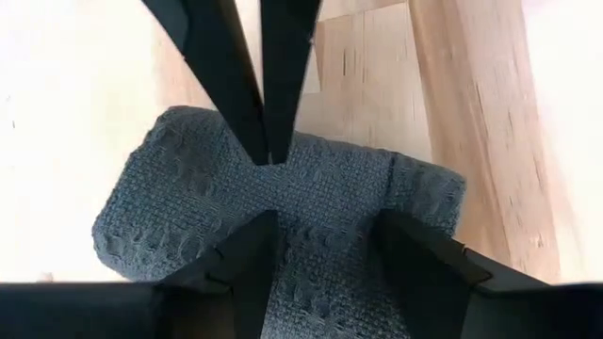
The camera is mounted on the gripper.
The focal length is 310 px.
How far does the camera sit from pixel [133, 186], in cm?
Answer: 11.2 centimetres
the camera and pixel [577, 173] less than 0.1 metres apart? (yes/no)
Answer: no
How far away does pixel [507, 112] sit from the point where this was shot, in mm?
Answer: 136 millimetres
